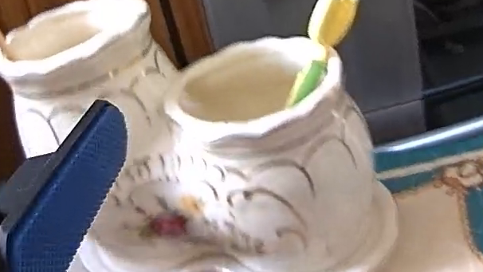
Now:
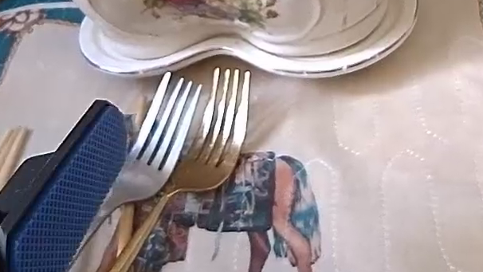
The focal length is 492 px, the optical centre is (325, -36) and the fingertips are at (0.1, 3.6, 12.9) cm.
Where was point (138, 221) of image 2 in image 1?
out of view
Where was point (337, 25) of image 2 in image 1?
[322, 254]
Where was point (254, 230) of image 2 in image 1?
out of view
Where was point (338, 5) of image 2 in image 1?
[321, 239]
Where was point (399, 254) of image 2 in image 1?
out of view
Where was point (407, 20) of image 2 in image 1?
[389, 235]
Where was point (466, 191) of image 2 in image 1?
out of view
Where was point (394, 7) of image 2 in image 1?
[376, 224]
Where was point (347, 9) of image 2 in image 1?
[330, 239]
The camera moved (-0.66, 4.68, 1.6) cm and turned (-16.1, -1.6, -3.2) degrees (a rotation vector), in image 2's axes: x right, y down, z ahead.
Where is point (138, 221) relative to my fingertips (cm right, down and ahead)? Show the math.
Same point in image 1: out of view, so can't triangulate
Depth by eye ≈ 17.4 cm
Right of the camera ≈ -7.8 cm
Down from the camera ≈ 10.7 cm
Offset = (right, down, depth) - fingertips = (-7.8, 10.7, 17.4) - (0.1, 3.6, 12.9) = (-7.9, 7.1, 4.5) cm
If I closed now, would that point be between the fingertips? no
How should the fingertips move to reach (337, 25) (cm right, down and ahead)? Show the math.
Same point in image 1: (322, 254)
Lens distortion: too large to triangulate
Depth by eye ≈ 21.2 cm
Right of the camera = (x - centre x) · depth / focal length = (337 - 325) · 21.2 / 492 = 0.5 cm
Down from the camera = (y - centre y) · depth / focal length = (25 - (-36)) · 21.2 / 492 = 2.6 cm
Offset = (right, down, depth) - fingertips = (0.5, 2.6, 21.2) - (0.1, 3.6, 12.9) = (0.4, -1.0, 8.3) cm
If I closed now, would that point be between the fingertips? no
